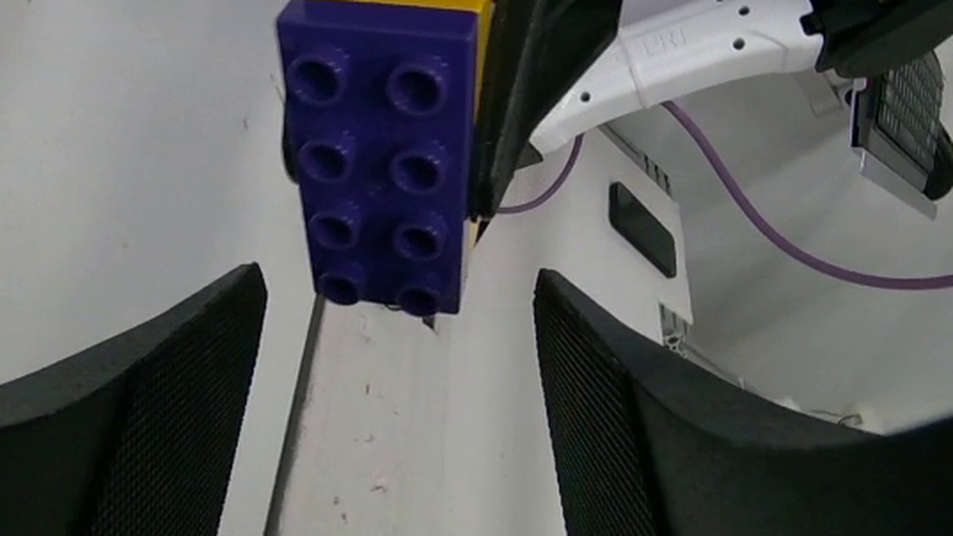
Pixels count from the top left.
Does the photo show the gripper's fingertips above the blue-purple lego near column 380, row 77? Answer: no
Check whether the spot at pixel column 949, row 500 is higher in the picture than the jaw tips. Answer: no
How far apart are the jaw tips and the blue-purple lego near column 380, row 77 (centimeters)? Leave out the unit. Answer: 5.6
